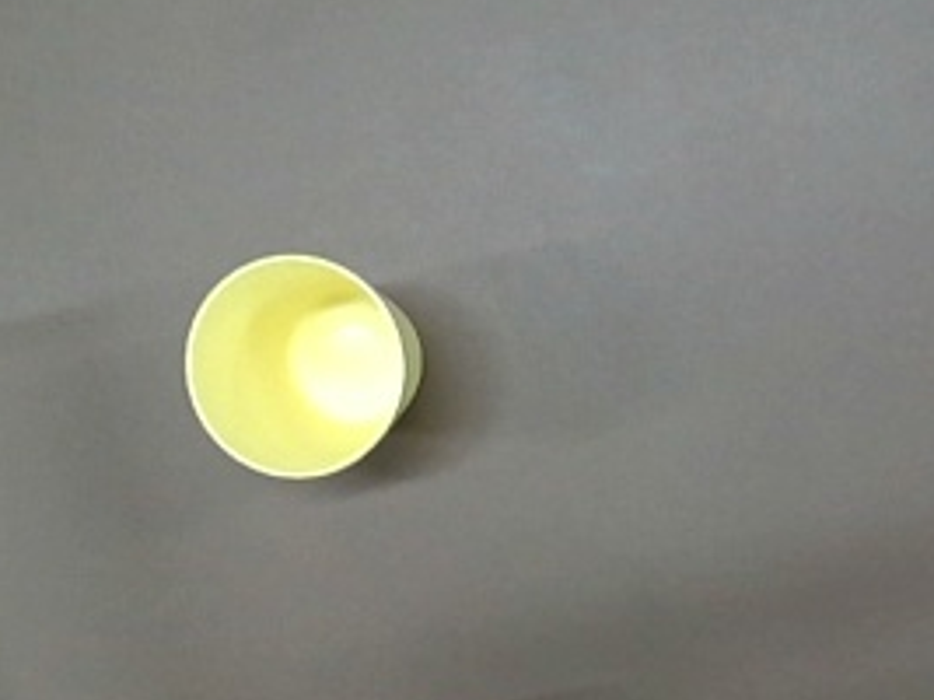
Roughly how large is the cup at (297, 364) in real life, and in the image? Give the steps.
Real size ≈ 8.6 cm
Endpoints: (219, 443), (372, 290)
Apparent size = √((372 − 219)² + (443 − 290)²) = 216 px
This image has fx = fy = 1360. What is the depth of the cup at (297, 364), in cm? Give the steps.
Distance = focal length × real size / apparent size = 1360 × 8.6 / 216 = 54.1 cm
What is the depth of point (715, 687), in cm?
55.5
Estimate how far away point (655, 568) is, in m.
0.550
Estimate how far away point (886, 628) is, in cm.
54.7
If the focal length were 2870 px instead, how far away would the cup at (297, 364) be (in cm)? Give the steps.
Distance = focal length × real size / apparent size = 2870 × 8.6 / 216 = 114.3 cm
